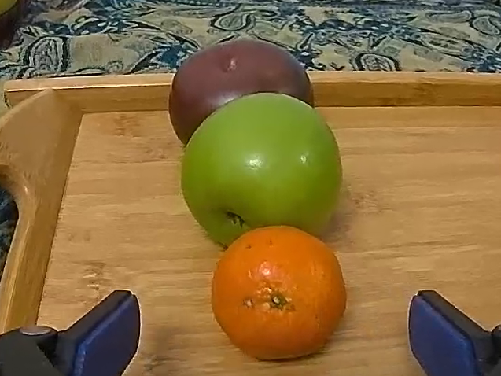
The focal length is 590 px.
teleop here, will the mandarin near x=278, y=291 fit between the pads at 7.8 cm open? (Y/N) Y.
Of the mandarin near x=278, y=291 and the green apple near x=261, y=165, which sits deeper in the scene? green apple
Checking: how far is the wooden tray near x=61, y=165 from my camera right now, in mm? 254
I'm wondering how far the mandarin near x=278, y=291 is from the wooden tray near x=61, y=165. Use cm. 13.8
